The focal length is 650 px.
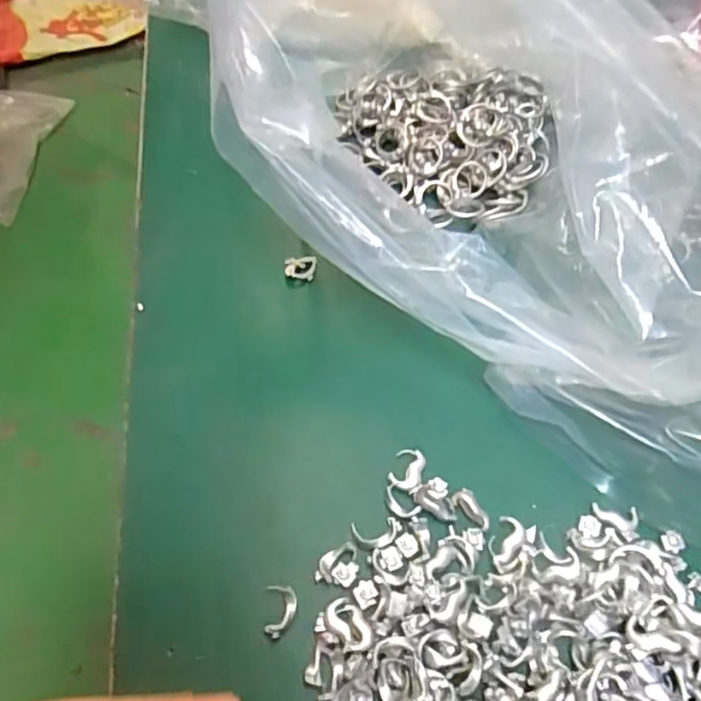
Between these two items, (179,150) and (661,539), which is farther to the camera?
(179,150)

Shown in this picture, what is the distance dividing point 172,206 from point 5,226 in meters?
1.062

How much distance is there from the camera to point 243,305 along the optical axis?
1.143ft

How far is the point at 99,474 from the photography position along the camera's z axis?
3.222ft

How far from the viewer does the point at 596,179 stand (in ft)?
0.808

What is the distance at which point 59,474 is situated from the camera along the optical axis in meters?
0.993

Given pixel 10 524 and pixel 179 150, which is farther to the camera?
pixel 10 524

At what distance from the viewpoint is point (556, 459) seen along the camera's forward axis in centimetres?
30.4

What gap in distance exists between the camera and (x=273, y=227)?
14.15 inches

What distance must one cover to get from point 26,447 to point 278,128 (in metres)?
0.954

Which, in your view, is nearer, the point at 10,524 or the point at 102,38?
the point at 10,524

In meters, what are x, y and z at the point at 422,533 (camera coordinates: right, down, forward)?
(0.031, 0.078, 0.280)

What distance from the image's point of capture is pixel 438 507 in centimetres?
28.4

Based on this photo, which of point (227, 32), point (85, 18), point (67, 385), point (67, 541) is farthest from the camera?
point (85, 18)

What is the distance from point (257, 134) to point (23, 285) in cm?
108.5

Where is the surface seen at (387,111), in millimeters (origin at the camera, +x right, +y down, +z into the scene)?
(22, -144, 394)

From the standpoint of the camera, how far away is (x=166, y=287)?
35.1 centimetres

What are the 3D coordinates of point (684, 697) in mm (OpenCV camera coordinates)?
(125, 130, 245)

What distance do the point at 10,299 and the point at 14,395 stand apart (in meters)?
0.196

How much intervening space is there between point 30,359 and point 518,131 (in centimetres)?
96.3

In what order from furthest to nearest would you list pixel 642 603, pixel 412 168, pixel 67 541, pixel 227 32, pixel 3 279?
pixel 3 279
pixel 67 541
pixel 412 168
pixel 642 603
pixel 227 32

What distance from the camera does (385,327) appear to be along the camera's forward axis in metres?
0.335

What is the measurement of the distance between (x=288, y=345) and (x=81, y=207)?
1047mm
